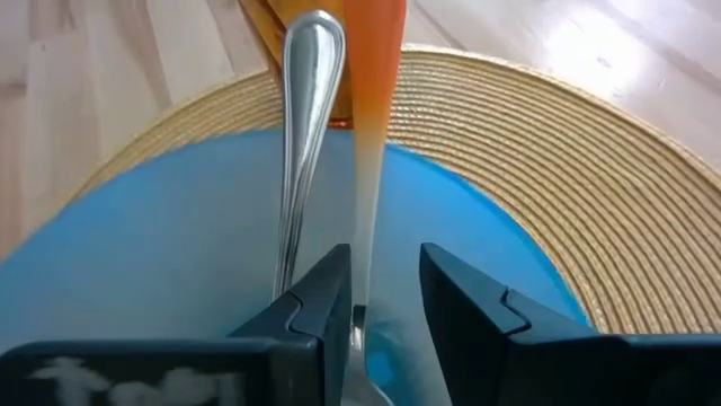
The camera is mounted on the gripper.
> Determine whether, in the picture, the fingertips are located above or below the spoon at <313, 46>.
The fingertips appear below the spoon at <313, 46> in the picture.
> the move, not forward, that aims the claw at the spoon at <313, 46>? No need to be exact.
Move 2 centimeters to the left and 6 centimeters up.
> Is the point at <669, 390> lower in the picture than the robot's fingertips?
Yes.
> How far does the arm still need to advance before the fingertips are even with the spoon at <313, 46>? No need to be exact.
I'd say 3 centimeters.
